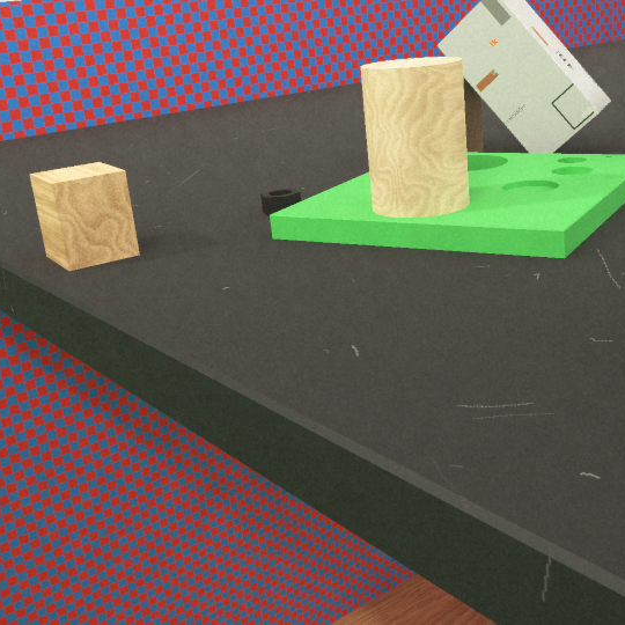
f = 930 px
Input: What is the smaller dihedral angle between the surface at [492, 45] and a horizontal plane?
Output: 90 deg
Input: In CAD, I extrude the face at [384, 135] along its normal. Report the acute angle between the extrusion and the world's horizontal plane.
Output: 0 deg
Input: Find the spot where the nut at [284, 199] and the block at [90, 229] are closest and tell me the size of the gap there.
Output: 7.8 cm
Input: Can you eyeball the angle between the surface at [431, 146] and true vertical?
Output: 0 deg
